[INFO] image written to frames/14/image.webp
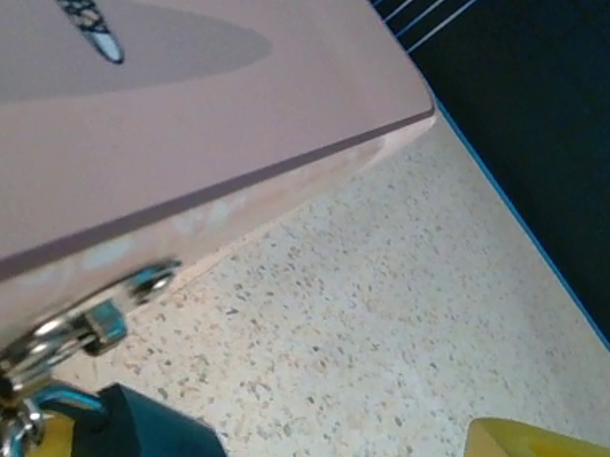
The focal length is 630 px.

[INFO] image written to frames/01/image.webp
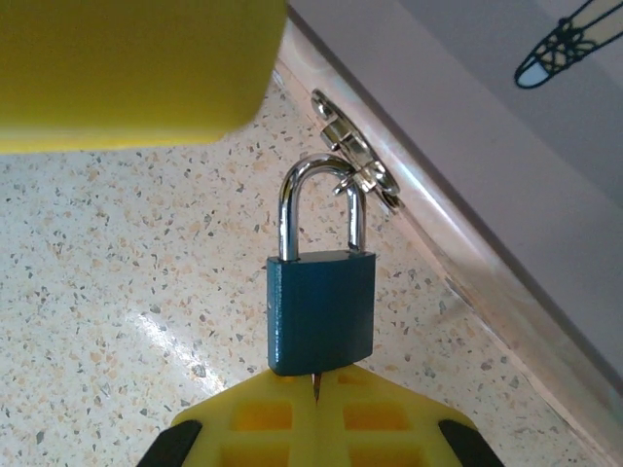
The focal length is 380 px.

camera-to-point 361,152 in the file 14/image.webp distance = 10.1 centimetres.
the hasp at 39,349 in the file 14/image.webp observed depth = 6.2 centimetres.
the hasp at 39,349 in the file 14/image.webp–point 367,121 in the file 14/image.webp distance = 6.2 centimetres.
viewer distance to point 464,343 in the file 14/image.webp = 31.1 centimetres.
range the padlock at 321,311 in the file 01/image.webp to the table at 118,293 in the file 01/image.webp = 11.1 centimetres.
